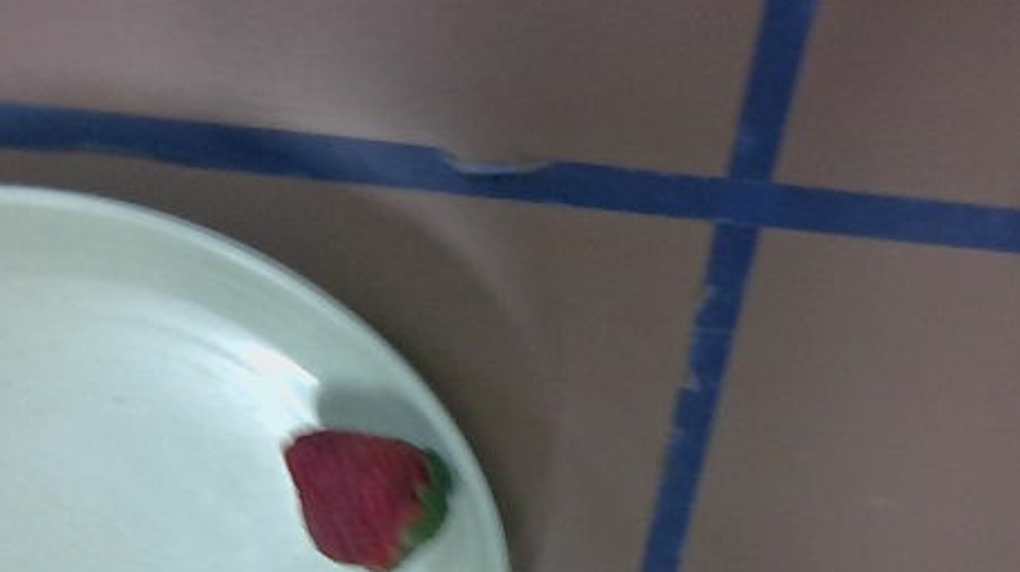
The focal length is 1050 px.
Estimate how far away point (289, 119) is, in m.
0.210
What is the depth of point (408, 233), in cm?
22.2
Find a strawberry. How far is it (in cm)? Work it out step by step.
Pixel: (370, 490)
Edge pixels: (299, 491), (445, 514)
Span in pixels = √((445 - 299)² + (514 - 491)²) = 148 px
Real span ≈ 3.2 cm
Distance = focal length · real span / span in pixels = 1050 · 3.2 / 148 = 22.7 cm
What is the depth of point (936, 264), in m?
0.224
